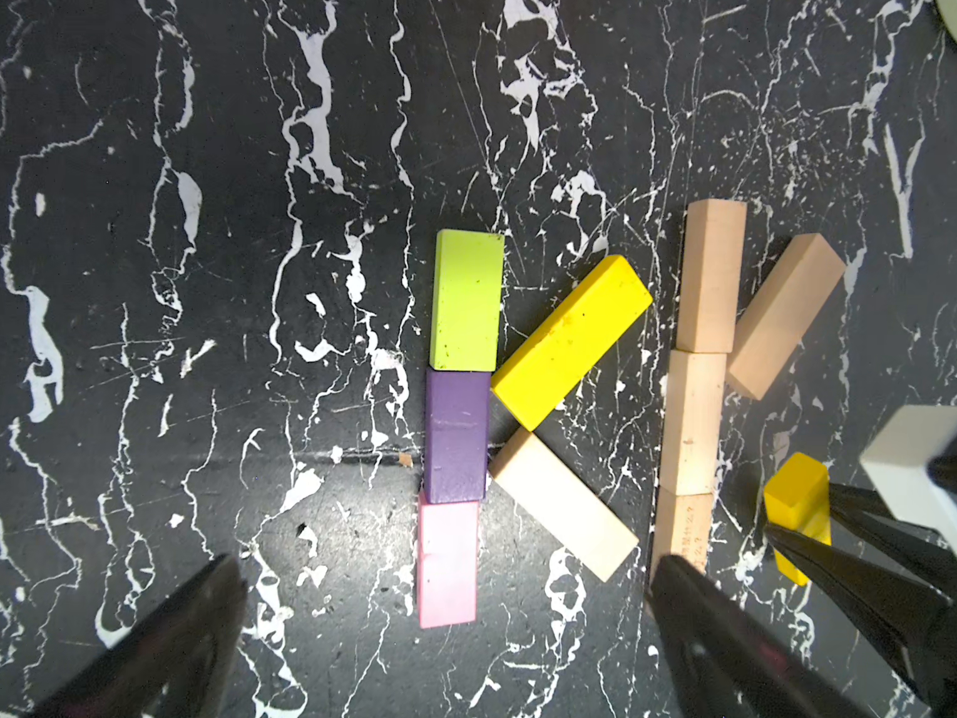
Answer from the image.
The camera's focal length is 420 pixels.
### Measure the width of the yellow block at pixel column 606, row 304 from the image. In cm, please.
3.3

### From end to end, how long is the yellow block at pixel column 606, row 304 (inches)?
3.6

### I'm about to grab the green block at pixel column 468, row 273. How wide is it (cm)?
3.1

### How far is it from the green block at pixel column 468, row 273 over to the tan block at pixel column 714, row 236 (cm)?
13.5

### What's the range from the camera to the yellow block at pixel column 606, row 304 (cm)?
21.0

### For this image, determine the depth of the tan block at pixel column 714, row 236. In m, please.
0.220

